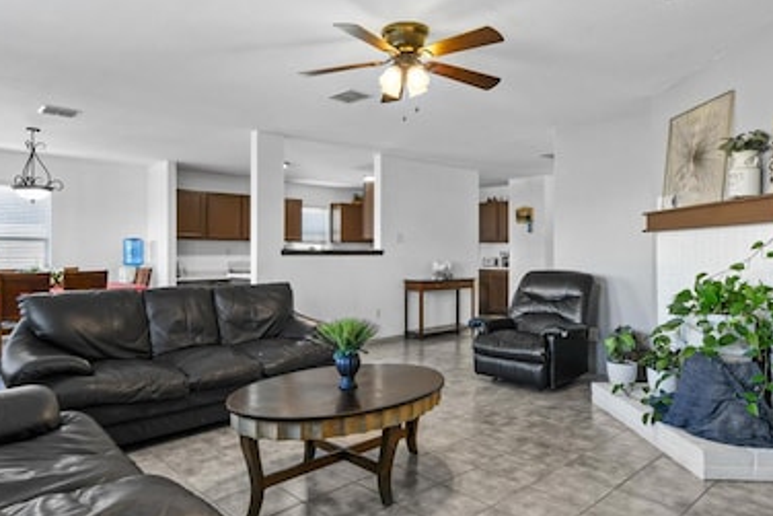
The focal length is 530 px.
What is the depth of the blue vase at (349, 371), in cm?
264.6
